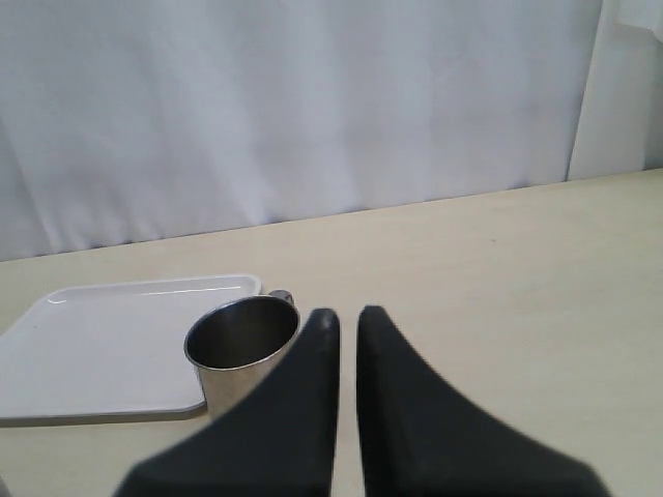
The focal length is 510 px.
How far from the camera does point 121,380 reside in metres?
0.460

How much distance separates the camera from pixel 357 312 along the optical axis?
50.5 centimetres

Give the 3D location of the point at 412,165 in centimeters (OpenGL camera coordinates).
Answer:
(11.3, 8.8, -70.3)

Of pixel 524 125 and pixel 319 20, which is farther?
pixel 524 125

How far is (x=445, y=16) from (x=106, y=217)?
524 mm

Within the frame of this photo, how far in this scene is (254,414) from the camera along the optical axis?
7.1cm

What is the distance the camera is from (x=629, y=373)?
388 mm

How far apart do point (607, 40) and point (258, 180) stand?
1.557ft

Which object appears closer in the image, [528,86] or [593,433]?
[593,433]

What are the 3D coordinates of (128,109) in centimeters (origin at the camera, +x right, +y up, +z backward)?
(-25.5, 15.1, -64.9)

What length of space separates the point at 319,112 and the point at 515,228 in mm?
284

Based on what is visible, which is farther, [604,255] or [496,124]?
[496,124]

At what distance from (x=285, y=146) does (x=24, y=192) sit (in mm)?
361

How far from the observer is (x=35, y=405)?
447 mm

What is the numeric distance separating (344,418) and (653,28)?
0.567m

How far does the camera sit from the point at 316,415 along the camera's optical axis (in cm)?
7.0

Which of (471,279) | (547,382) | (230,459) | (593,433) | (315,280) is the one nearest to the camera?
(230,459)

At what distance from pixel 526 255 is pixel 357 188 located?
0.250m

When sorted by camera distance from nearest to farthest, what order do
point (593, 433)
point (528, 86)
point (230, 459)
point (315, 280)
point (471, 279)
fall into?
point (230, 459) < point (593, 433) < point (471, 279) < point (315, 280) < point (528, 86)

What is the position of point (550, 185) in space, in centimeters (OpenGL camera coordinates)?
(30.7, 6.0, -71.9)

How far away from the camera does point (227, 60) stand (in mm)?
626

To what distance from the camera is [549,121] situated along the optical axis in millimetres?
682

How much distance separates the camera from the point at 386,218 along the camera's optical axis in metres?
0.693
